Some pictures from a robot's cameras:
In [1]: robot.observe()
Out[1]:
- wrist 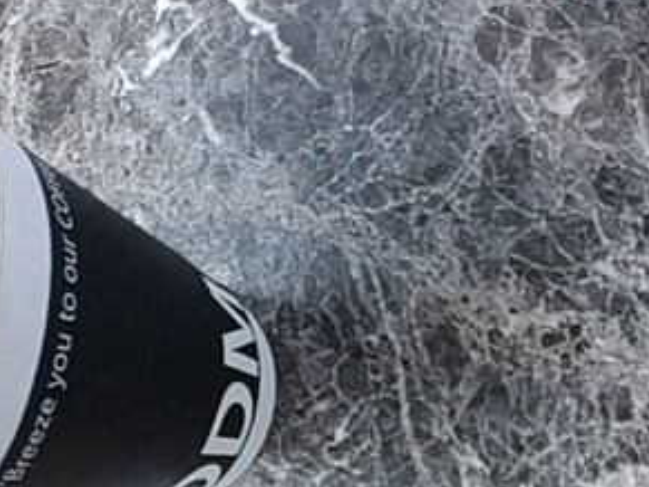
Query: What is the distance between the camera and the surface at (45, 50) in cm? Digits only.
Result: 29.5
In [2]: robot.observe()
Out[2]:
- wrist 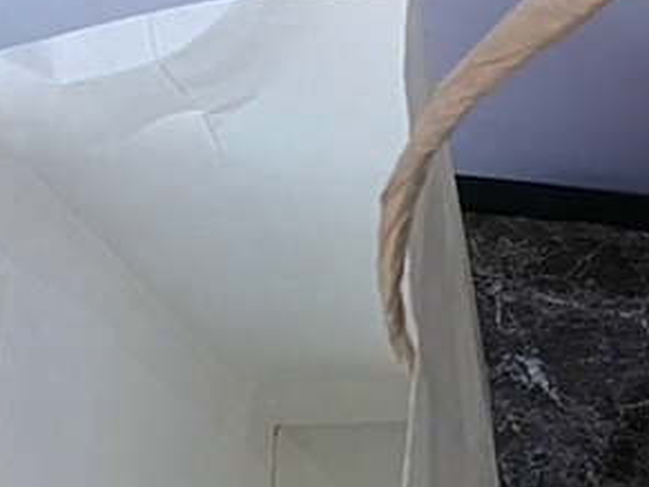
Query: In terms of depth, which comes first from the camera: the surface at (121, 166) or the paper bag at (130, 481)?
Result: surface at (121, 166)
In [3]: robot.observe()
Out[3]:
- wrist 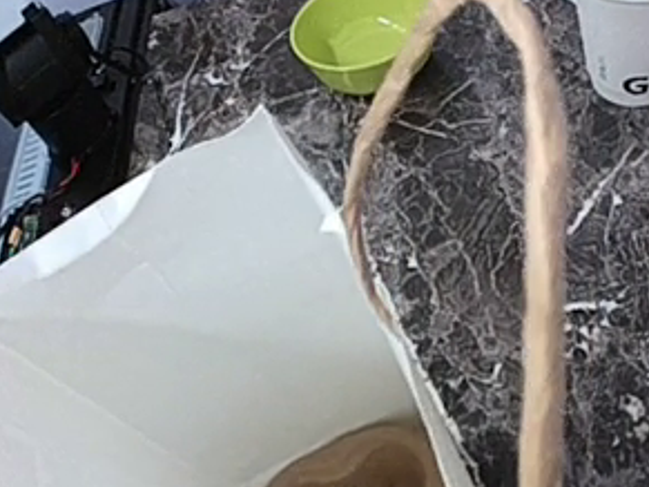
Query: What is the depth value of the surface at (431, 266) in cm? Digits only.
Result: 48.2
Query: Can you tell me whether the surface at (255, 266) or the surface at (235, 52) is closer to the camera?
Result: surface at (255, 266)
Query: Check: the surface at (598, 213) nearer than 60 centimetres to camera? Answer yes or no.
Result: Yes.
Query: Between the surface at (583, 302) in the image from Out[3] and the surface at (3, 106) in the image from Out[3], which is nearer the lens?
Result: surface at (583, 302) in the image from Out[3]
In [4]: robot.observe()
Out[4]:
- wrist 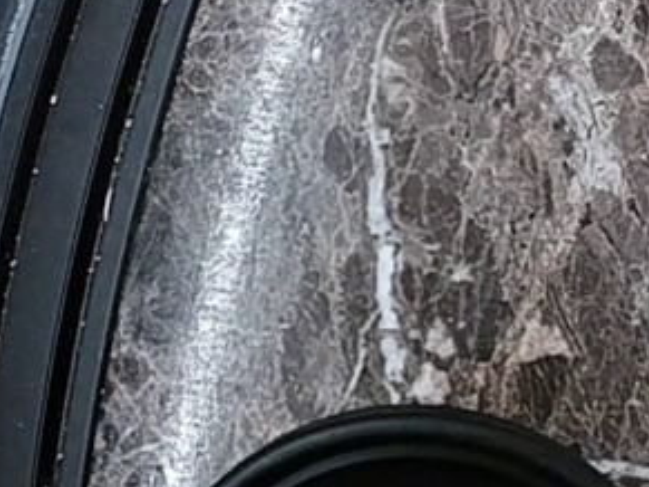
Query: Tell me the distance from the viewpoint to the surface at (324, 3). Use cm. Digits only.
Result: 22.7
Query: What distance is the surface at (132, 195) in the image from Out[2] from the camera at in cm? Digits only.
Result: 20.5
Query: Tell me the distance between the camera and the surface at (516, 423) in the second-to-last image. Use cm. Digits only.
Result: 40.9
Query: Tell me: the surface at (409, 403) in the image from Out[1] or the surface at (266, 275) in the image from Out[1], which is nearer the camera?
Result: surface at (409, 403) in the image from Out[1]
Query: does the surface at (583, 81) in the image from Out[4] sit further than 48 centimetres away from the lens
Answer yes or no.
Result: No.
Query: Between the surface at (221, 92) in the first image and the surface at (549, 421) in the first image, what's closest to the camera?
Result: surface at (549, 421) in the first image
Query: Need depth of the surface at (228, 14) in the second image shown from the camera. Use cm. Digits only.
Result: 15.5
